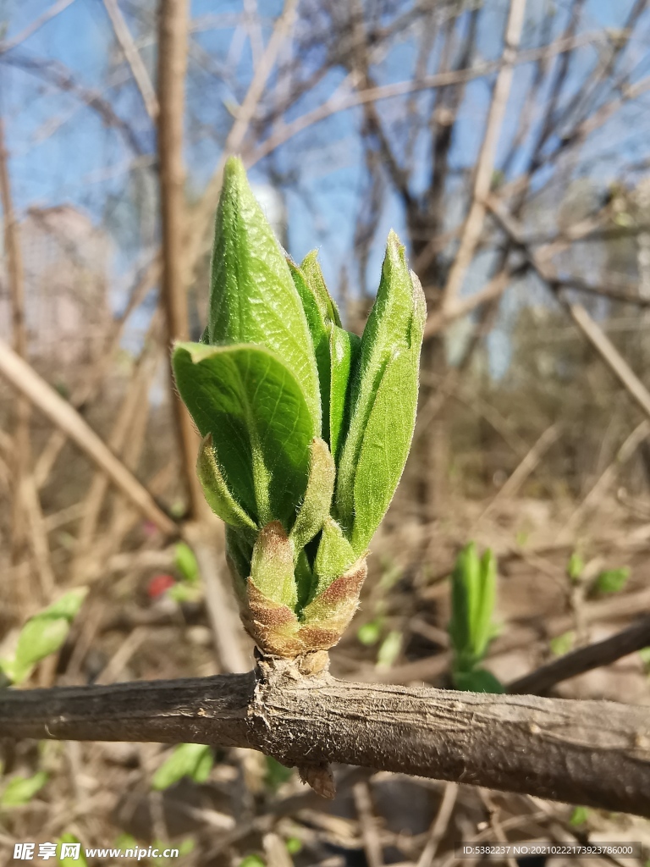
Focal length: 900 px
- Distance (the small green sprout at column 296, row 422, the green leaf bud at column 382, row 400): 7mm
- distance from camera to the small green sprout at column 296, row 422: 72mm
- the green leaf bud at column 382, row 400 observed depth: 72mm
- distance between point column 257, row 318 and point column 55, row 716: 46mm
